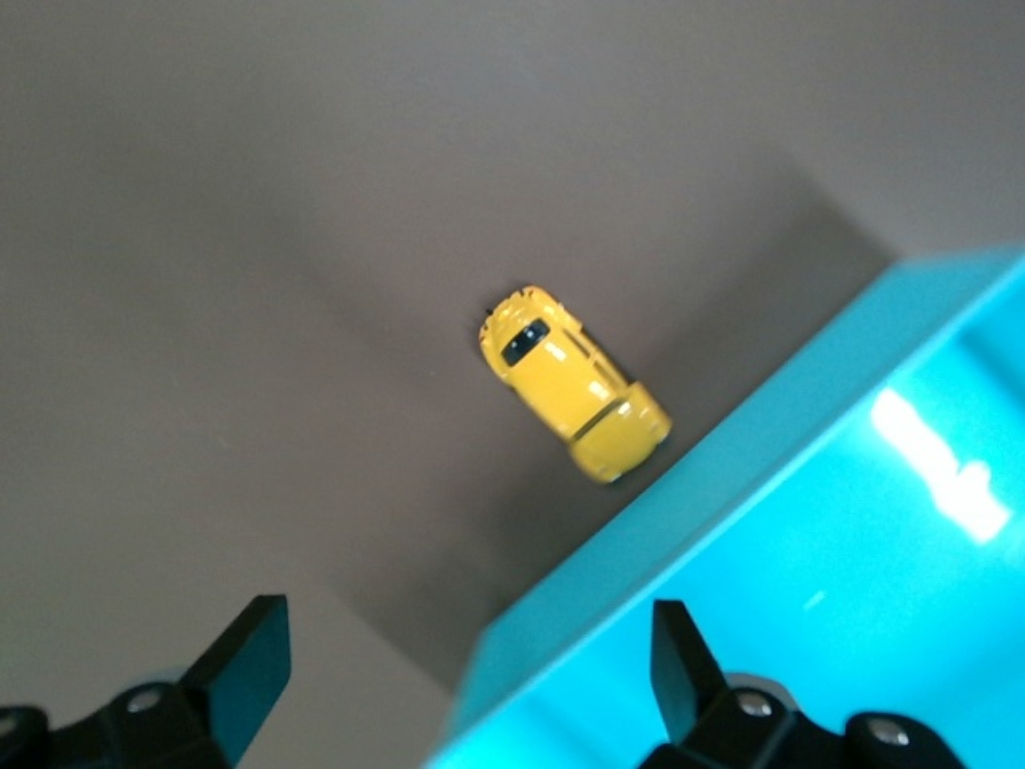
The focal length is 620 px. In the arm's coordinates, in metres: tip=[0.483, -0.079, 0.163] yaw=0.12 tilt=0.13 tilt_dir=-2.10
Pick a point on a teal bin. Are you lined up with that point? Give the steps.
Teal bin: pixel (838, 535)
Going straight down, the gripper lands at: (518, 428)
Gap right in the image ≈ 0.171 m
Gap up in the image ≈ -0.058 m
Image right, in the arm's axes = (cos(yaw), sin(yaw)) = (cos(0.12), sin(0.12)) = (0.993, 0.120)
Image up, in the arm's axes = (-sin(yaw), cos(yaw)) = (-0.120, 0.993)
Move = gap right × image right + gap up × image up = 0.171 × (0.993, 0.120) + (-0.058) × (-0.120, 0.993) = (0.177, -0.037) m
New position = tip + move = (0.483, -0.079) + (0.177, -0.037) = (0.660, -0.116) m
Length of the move = √(0.177² + (-0.037)²) = 0.181 m
Lined up (within 0.02 m)? 0.181 ≥ 0.02, so no
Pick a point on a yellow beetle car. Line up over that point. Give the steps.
Yellow beetle car: pixel (610, 423)
Going straight down, the gripper lands at: (518, 428)
Gap right in the image ≈ 0.047 m
Gap up in the image ≈ 0.011 m
Image right, in the arm's axes = (cos(yaw), sin(yaw)) = (cos(0.12), sin(0.12)) = (0.993, 0.120)
Image up, in the arm's axes = (-sin(yaw), cos(yaw)) = (-0.120, 0.993)
Move = gap right × image right + gap up × image up = 0.047 × (0.993, 0.120) + 0.011 × (-0.120, 0.993) = (0.045, 0.017) m
New position = tip + move = (0.483, -0.079) + (0.045, 0.017) = (0.528, -0.062) m
Length of the move = √(0.045² + 0.017²) = 0.048 m
Lined up already (within 0.02 m)? 0.048 ≥ 0.02, so no
